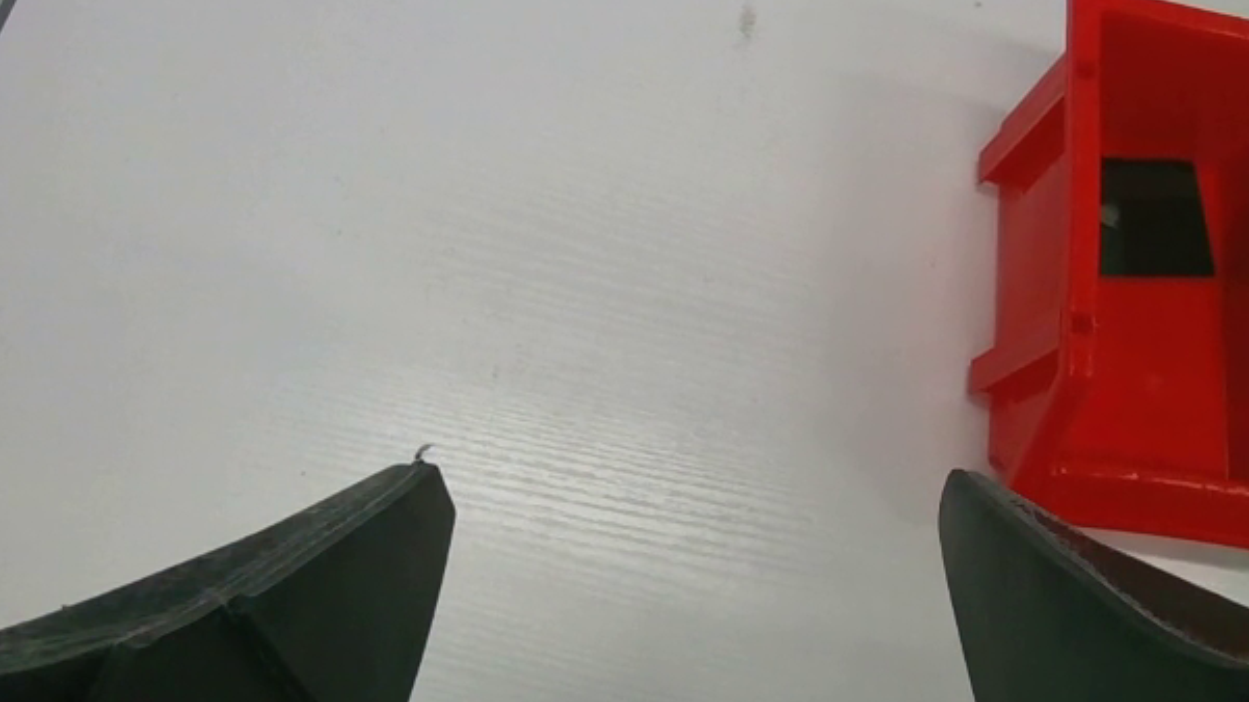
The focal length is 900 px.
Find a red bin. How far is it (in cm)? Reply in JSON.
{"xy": [1193, 379], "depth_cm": 35.8}
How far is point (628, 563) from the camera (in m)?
0.312
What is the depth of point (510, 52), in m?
0.355
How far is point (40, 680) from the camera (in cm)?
6.2
